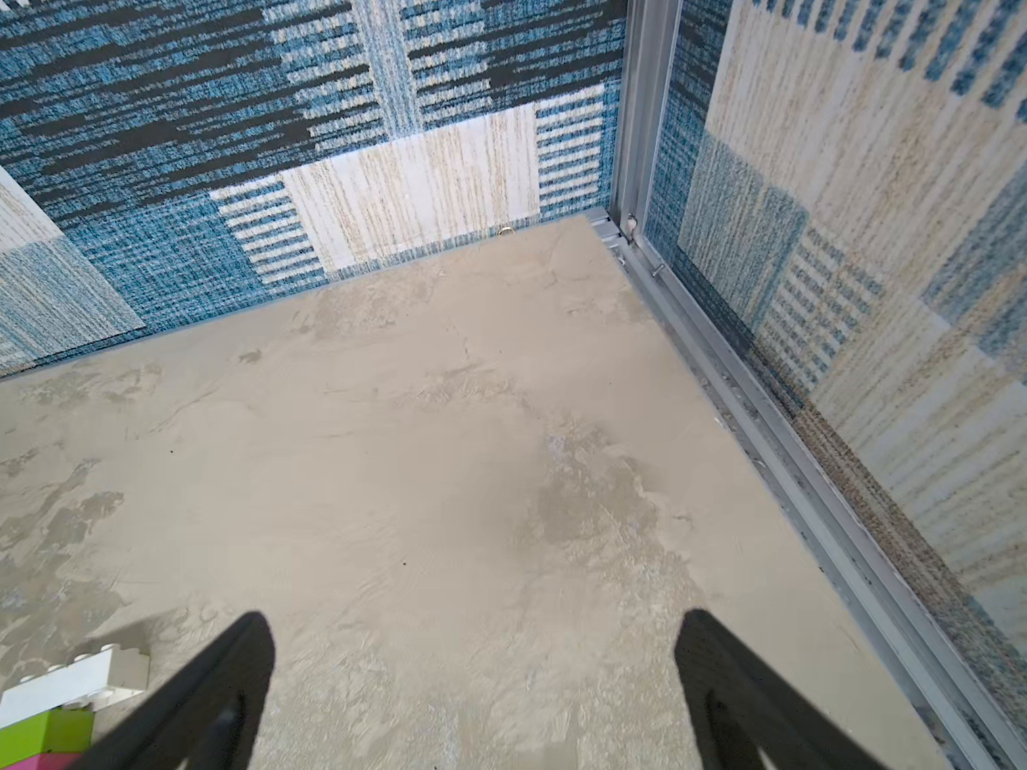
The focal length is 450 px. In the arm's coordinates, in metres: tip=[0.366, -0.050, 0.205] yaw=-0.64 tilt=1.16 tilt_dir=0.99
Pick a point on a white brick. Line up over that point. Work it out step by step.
White brick: pixel (68, 686)
Where the gripper would land: (527, 731)
Gap right in the picture: about -0.264 m
Gap up in the picture: about 0.018 m
Picture right, in the arm's axes = (cos(yaw), sin(yaw)) = (cos(-0.64), sin(-0.64)) = (0.802, -0.597)
Picture up, in the arm's axes = (-sin(yaw), cos(yaw)) = (0.597, 0.802)
Move = gap right * picture right + gap up * picture up = -0.264 * (0.802, -0.597) + 0.018 * (0.597, 0.802) = (-0.201, 0.172) m
New position = tip + move = (0.366, -0.050) + (-0.201, 0.172) = (0.165, 0.122) m
Distance to move = sqrt((-0.201)^2 + 0.172^2) = 0.265 m
Lined up already (within 0.02 m)? 0.265 >= 0.02, so no
